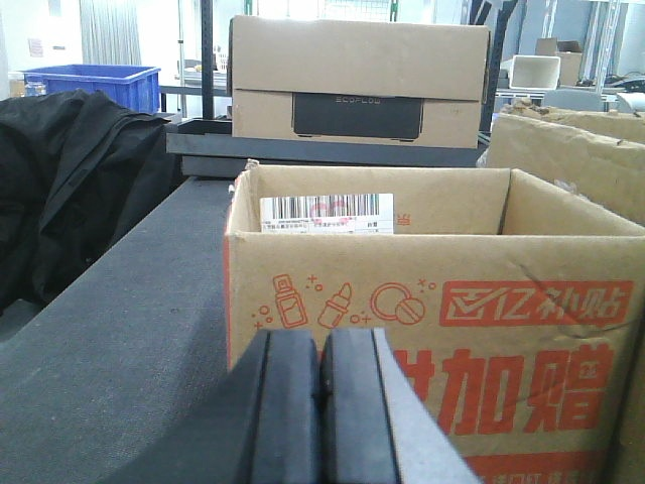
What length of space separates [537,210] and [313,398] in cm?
28.6

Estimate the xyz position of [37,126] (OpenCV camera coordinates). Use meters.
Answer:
(-0.546, -0.187, 1.007)

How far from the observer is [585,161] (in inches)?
12.11

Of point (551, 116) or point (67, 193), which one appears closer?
point (551, 116)

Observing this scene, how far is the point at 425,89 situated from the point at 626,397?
788mm

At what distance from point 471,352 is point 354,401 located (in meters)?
0.166

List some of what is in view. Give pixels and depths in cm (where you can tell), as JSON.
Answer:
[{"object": "closed carton", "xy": [358, 75], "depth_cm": 94.8}, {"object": "red-printed carton", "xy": [432, 334], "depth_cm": 22.5}, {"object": "barcode label", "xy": [328, 214], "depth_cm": 34.2}, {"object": "blue plastic bin", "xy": [96, 84]}]

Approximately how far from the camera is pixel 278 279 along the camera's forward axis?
0.723 ft

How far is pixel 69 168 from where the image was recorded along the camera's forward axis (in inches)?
39.78

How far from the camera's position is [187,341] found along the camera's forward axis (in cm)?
42.4

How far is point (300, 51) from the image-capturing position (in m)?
0.935

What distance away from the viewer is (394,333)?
230 mm

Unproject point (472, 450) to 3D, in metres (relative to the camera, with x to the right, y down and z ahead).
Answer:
(0.080, 0.114, 0.246)

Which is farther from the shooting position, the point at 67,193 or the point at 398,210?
the point at 67,193

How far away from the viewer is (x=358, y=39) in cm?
93.5

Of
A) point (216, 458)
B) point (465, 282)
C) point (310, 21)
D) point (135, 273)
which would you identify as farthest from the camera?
point (310, 21)

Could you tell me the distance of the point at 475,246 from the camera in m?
0.214

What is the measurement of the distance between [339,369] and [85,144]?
105.4 cm
